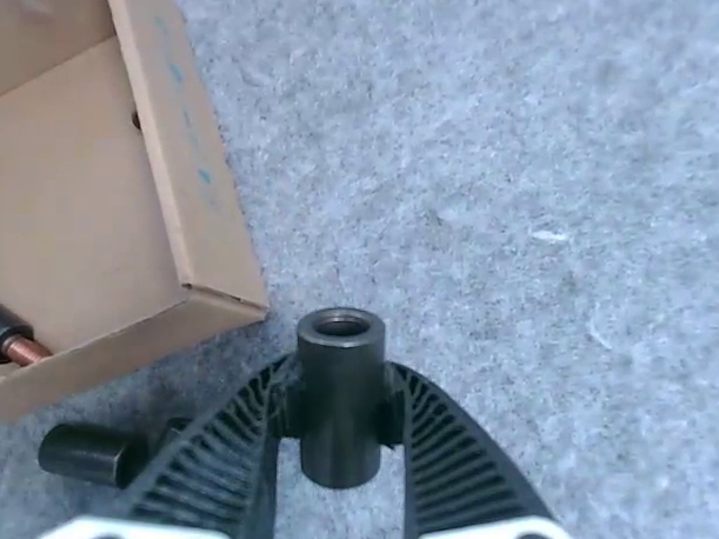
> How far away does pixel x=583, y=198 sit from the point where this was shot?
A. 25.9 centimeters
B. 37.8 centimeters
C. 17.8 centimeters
C
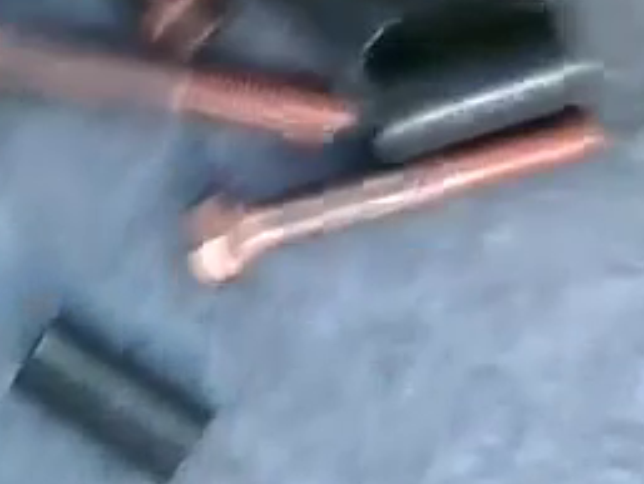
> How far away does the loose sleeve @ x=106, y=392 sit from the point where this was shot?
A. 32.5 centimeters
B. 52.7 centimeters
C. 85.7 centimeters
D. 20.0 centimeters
D
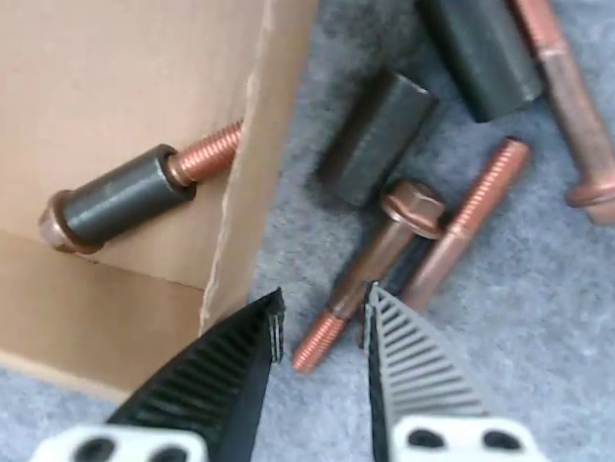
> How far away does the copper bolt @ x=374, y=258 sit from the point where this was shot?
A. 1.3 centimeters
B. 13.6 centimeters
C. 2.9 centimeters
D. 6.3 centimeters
B
